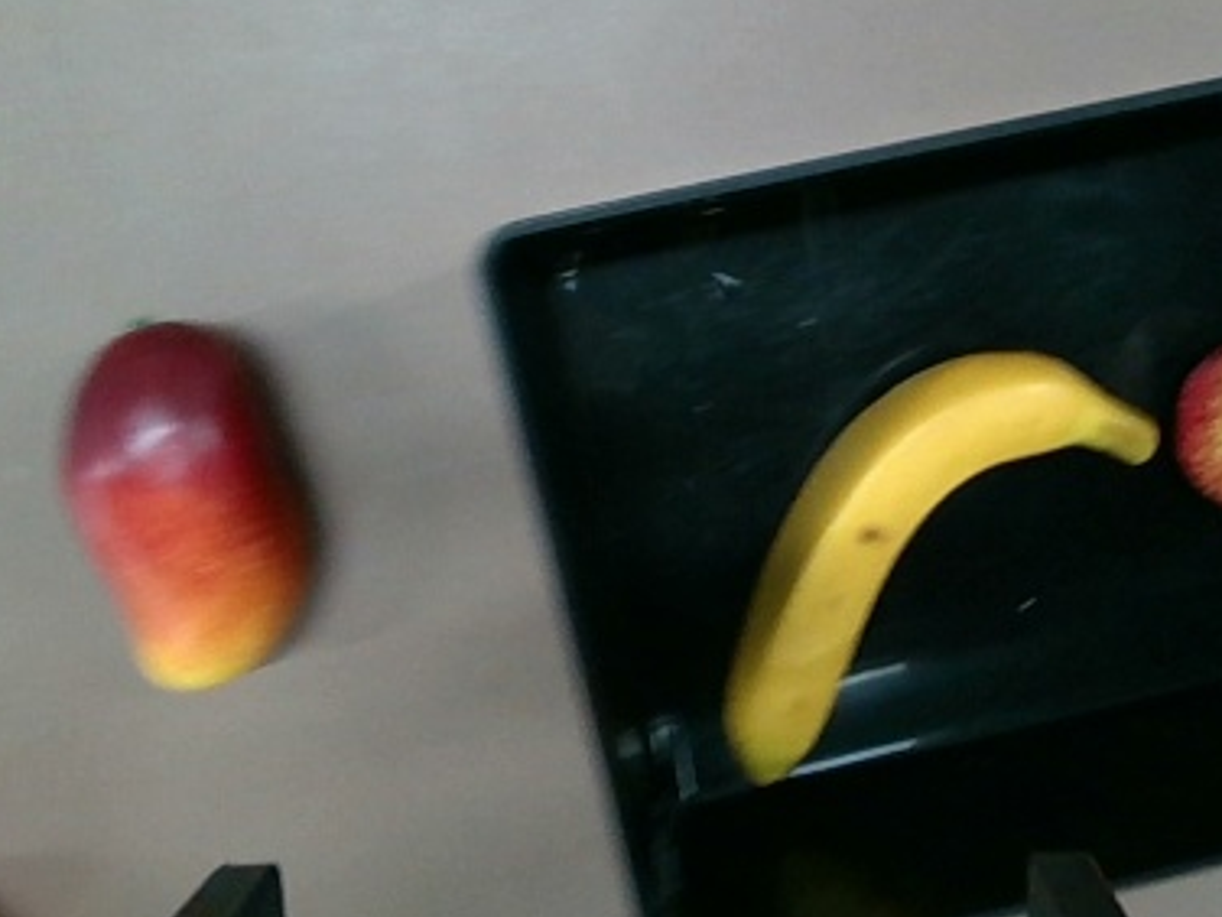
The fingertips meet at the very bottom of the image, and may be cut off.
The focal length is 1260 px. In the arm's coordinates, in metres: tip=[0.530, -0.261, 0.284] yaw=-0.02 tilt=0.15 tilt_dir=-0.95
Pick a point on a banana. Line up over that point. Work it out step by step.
Banana: at (882, 544)
Where the gripper would land: (638, 417)
Error right in the picture ~ 0.080 m
Error up in the picture ~ -0.040 m
Picture right, in the arm's axes = (cos(yaw), sin(yaw)) = (cos(-0.02), sin(-0.02)) = (1.000, -0.020)
Picture up, in the arm's axes = (-sin(yaw), cos(yaw)) = (0.020, 1.000)
Move = error right * picture right + error up * picture up = 0.080 * (1.000, -0.020) + (-0.040) * (0.020, 1.000) = (0.079, -0.042) m
Target = tip + move = (0.530, -0.261) + (0.079, -0.042) = (0.609, -0.303) m
Distance to move = sqrt(0.079**2 + (-0.042)**2) = 0.089 m
Lined up to begin with (within 0.02 m)? 0.089 >= 0.02, so no
